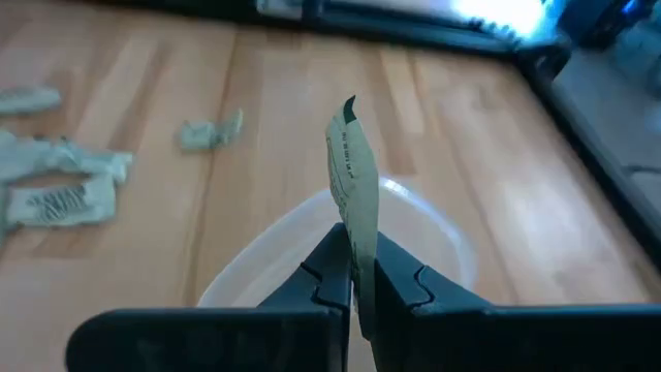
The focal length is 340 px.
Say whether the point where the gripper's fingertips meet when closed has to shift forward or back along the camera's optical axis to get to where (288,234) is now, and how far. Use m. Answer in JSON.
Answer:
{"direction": "forward", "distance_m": 0.077}

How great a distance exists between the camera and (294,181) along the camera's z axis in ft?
0.832

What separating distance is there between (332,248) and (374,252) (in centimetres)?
1.1

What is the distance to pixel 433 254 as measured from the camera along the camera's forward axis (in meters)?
0.214

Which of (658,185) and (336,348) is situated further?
(658,185)

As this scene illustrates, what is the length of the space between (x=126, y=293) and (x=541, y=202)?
1.040ft

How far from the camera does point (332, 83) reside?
341mm

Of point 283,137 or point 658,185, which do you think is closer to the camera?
point 283,137

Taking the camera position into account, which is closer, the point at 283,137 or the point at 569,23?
the point at 283,137

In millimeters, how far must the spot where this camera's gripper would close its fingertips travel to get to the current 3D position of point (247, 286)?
106

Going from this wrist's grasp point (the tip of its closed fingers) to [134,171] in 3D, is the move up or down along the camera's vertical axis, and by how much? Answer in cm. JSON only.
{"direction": "up", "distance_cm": 2.8}

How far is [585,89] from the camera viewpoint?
2.249m

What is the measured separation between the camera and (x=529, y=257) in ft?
0.817

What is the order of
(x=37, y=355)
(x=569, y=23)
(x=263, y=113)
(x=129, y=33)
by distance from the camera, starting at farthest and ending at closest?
(x=569, y=23), (x=129, y=33), (x=263, y=113), (x=37, y=355)

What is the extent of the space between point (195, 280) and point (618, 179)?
0.361 m

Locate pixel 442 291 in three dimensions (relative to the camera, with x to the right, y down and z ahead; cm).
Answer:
(2.2, 2.1, 6.4)

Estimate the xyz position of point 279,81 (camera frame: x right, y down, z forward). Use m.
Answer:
(-0.047, -0.101, 0.327)

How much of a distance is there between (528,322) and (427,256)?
195mm

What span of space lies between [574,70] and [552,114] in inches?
104.36

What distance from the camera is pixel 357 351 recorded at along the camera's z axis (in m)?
0.186

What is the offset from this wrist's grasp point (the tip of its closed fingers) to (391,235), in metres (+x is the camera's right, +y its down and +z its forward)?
(0.034, 0.017, 0.127)

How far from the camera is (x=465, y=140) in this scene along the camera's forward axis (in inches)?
12.71

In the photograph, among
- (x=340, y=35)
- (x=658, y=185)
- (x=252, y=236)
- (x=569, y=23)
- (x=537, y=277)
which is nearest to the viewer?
(x=252, y=236)

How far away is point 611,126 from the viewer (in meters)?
2.012

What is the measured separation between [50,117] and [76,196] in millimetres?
92

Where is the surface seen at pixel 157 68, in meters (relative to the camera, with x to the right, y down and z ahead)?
(-0.155, -0.106, 0.305)

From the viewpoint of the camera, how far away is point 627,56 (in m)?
2.721
